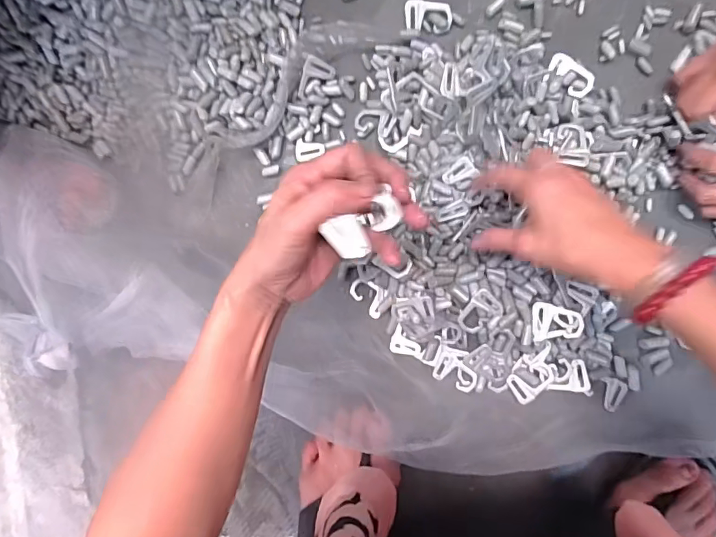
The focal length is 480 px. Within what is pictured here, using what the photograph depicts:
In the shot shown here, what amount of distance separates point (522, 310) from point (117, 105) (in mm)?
442

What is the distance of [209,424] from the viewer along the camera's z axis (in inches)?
12.10

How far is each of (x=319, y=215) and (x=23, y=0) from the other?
42.6cm

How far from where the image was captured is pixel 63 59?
47.8 cm

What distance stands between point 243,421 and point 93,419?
1.026 feet

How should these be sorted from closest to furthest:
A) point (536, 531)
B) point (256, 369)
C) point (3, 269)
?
1. point (256, 369)
2. point (3, 269)
3. point (536, 531)

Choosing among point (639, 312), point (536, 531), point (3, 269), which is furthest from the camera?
point (536, 531)

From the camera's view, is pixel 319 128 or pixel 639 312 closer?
pixel 639 312

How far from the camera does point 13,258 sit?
1.336 ft

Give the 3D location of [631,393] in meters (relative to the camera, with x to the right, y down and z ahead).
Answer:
(0.255, 0.116, 0.444)

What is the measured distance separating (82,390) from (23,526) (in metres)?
0.176

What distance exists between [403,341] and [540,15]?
12.83 inches

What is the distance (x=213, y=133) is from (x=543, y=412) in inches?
16.26

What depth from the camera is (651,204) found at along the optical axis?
1.437 ft

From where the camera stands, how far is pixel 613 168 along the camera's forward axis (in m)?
0.420

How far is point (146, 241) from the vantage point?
440 millimetres

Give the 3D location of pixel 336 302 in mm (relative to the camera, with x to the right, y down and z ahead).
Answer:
(-21, 34, 475)

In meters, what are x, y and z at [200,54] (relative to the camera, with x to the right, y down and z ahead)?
(-0.147, -0.201, 0.449)

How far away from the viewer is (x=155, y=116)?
0.476 meters

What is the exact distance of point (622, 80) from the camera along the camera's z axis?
16.99 inches

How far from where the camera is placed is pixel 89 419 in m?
0.544

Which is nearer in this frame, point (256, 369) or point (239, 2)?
point (256, 369)

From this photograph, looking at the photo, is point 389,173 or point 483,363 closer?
point 389,173
